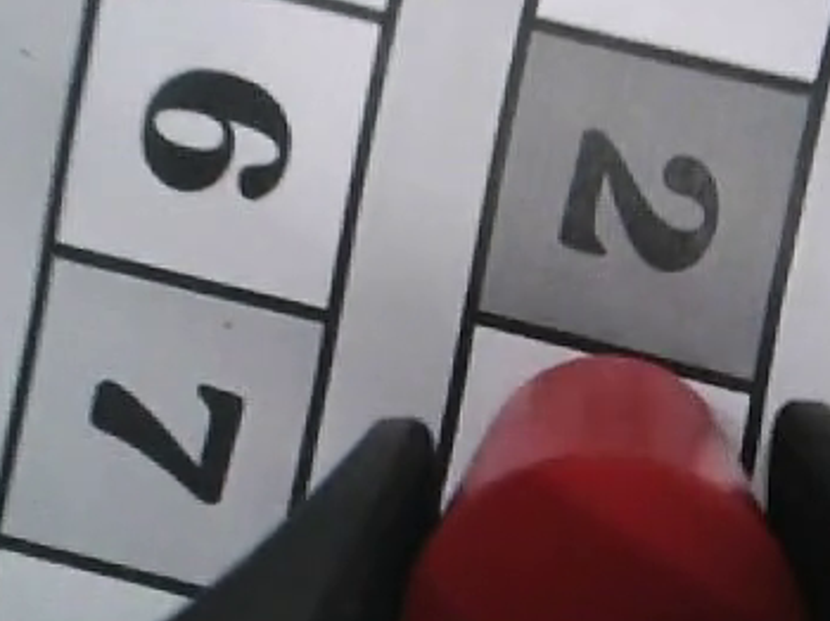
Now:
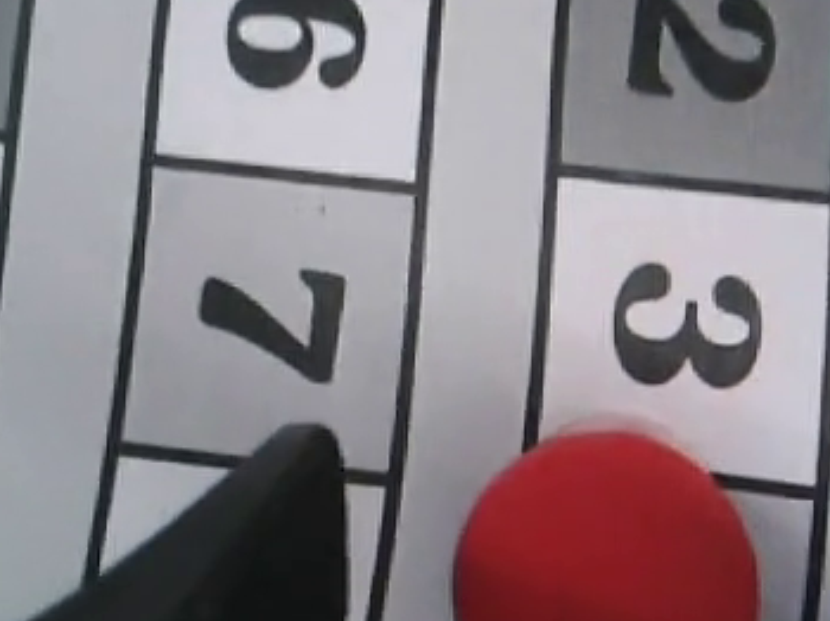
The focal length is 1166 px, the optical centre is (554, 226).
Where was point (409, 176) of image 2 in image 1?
[321, 302]
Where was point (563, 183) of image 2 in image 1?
[479, 332]
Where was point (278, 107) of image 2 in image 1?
[191, 211]
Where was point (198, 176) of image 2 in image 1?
[100, 273]
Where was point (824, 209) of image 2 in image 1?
[744, 396]
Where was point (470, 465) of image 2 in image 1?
hidden
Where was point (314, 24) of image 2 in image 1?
[236, 128]
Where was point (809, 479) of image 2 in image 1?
out of view
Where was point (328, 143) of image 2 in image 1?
[239, 256]
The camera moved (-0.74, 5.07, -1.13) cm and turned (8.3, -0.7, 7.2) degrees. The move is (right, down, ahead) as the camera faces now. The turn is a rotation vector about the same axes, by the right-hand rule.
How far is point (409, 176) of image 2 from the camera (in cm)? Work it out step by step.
Match in image 1: (321, 302)
Lens distortion: small
Corrected for the turn = (321, 302) rotated by (-8.3, 0.7, -7.2) degrees = (353, 502)
Shift in y = 502 - 176 = 326 px
Pixels from centre = 502 - 226 = 276 px
Depth = (focal length * move down - pixels from centre * move ahead) / shift = (1166 * 5.07 - 276 * (-1.13)) / 326 = (5911.62 - (-311.88)) / 326 = 6223.5 / 326 = 19.1 cm
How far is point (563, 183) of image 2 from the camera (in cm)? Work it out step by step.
Match in image 1: (479, 332)
Lens distortion: small
Corrected for the turn = (479, 332) rotated by (-8.3, 0.7, -7.2) degrees = (517, 513)
Shift in y = 513 - 183 = 330 px
Pixels from centre = 513 - 226 = 287 px
Depth = (focal length * move down - pixels from centre * move ahead) / shift = (1166 * 5.07 - 287 * (-1.13)) / 330 = (5911.62 - (-324.31)) / 330 = 6235.93 / 330 = 18.9 cm
